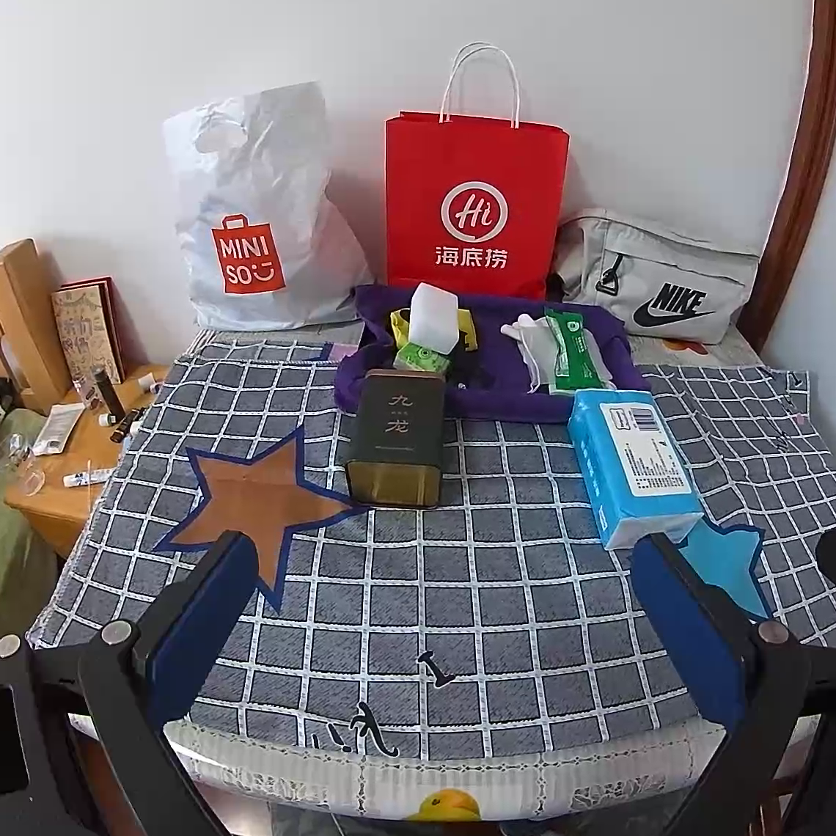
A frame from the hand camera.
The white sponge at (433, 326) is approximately 55 mm in width.
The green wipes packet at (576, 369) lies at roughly 499 mm from the camera.
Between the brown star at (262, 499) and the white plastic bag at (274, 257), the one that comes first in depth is the brown star.
